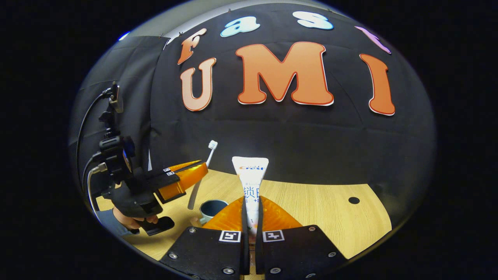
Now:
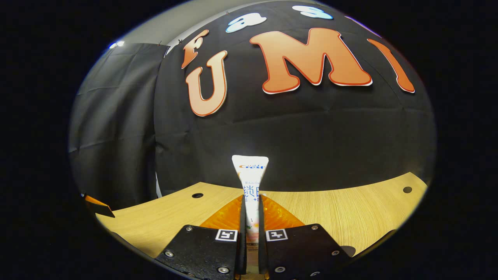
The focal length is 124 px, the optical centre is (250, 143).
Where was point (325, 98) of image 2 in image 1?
[284, 112]
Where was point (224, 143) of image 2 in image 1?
[207, 135]
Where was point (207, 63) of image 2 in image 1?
[199, 67]
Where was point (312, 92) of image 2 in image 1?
[275, 106]
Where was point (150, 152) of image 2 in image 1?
[146, 136]
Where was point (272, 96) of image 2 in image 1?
[245, 105]
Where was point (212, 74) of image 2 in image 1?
[202, 77]
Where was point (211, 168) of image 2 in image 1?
[195, 152]
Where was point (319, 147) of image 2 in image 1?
[273, 147]
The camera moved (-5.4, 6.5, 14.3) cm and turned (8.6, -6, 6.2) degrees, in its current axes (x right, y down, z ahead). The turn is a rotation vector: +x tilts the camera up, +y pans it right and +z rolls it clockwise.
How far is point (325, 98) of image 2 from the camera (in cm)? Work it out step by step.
In image 1: (284, 112)
Lens distortion: too large to triangulate
Estimated depth: about 28.1 cm
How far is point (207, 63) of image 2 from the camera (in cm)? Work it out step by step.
In image 1: (199, 67)
Lens distortion: too large to triangulate
Estimated depth: about 43.7 cm
